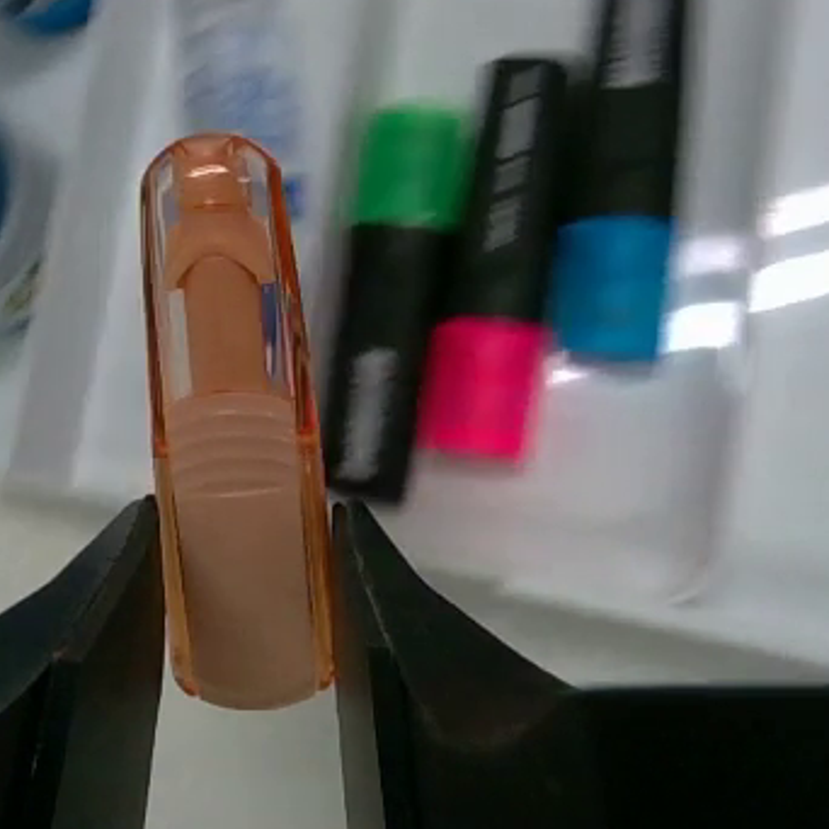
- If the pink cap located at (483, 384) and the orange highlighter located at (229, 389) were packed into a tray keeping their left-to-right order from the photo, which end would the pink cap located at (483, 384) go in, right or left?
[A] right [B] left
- [A]
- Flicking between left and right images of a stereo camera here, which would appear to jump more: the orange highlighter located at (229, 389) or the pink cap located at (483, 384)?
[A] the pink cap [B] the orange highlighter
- [B]
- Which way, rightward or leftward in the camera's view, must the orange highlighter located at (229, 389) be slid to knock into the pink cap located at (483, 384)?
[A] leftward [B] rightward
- [B]
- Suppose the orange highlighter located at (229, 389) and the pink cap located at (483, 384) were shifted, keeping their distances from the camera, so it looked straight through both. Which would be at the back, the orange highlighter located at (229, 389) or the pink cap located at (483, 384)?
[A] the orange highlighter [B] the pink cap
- [B]
